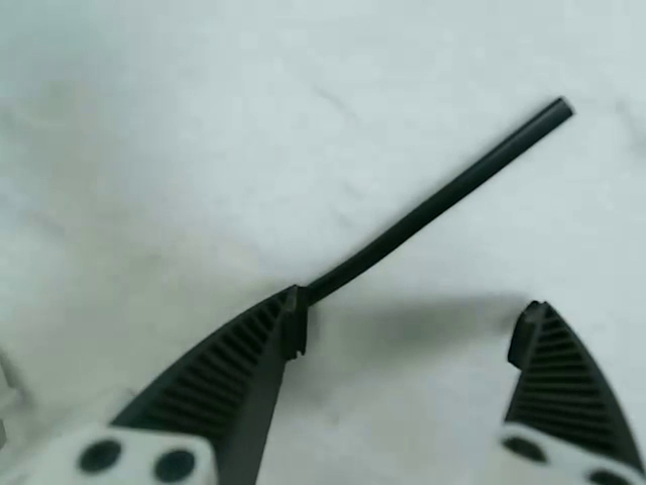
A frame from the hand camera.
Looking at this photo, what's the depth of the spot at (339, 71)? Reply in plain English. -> I'd estimate 0.115 m.
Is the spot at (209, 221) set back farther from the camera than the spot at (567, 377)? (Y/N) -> Y.
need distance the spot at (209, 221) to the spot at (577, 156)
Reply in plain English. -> I get 0.104 m.
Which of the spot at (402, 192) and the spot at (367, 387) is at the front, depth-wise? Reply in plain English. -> That would be the spot at (402, 192).
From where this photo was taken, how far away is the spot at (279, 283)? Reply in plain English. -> The camera is 0.142 m from the spot at (279, 283).
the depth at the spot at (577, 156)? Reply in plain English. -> 0.121 m from the camera.
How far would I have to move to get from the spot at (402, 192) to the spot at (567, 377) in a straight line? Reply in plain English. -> Looks like 0.061 m.
